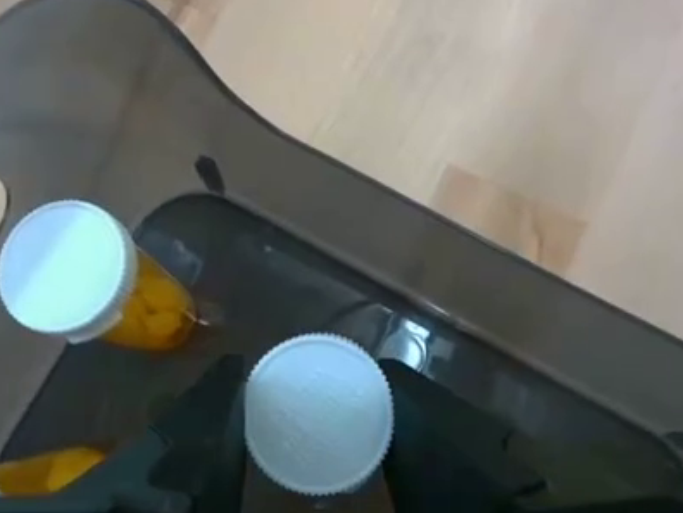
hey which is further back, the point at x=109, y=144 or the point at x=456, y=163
The point at x=456, y=163
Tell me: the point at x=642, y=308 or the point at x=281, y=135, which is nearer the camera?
The point at x=281, y=135
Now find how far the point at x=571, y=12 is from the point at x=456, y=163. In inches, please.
2.4 in
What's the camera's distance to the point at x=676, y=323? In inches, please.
6.8 in
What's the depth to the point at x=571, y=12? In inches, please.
7.5 in
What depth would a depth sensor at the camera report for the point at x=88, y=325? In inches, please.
4.0 in
